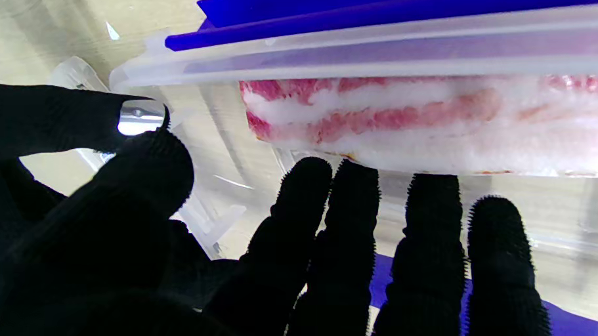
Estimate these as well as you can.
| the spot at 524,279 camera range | 4.1 inches |
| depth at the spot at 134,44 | 8.3 inches |
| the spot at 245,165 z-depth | 9.0 inches |
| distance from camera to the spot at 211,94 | 8.0 inches |
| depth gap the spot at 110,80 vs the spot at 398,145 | 5.2 inches |
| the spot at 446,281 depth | 4.0 inches |
